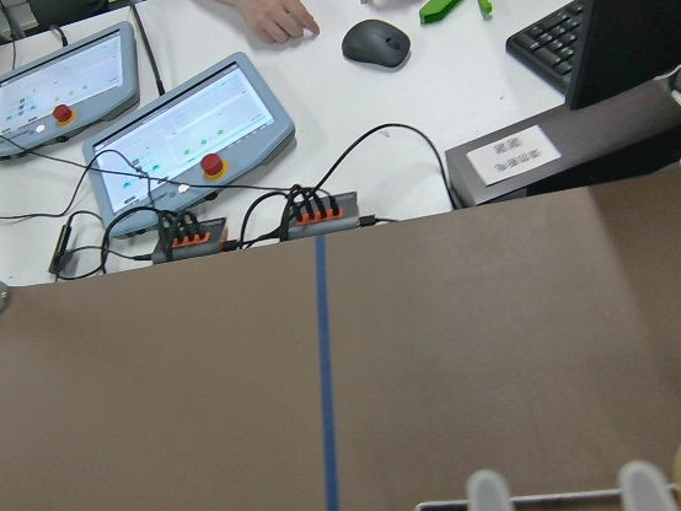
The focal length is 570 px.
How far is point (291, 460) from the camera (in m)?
0.460
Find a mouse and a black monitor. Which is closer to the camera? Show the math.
Mouse: at (374, 41), depth ≈ 80.7 cm
Black monitor: at (629, 38), depth ≈ 46.0 cm
Depths: 46.0 < 80.7
Answer: black monitor
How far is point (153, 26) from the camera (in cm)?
105.4
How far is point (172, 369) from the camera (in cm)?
53.9
